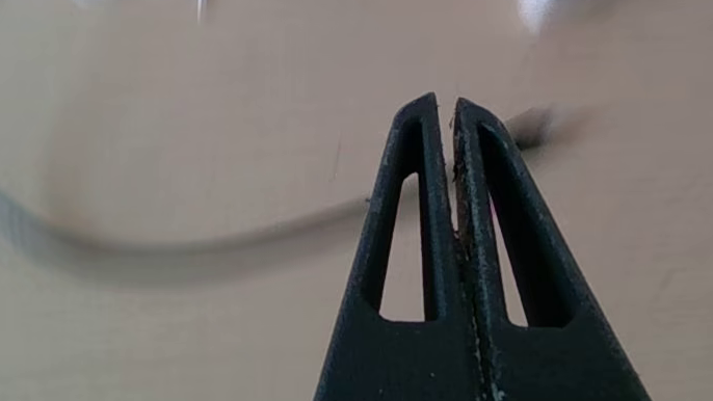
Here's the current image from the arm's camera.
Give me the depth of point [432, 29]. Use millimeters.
The depth is 350 mm.
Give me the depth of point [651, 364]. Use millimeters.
The depth is 240 mm.
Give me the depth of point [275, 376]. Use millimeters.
The depth is 250 mm.
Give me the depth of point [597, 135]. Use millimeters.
The depth is 301 mm.
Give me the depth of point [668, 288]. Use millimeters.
The depth is 256 mm.
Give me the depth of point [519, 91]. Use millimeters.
The depth is 320 mm.
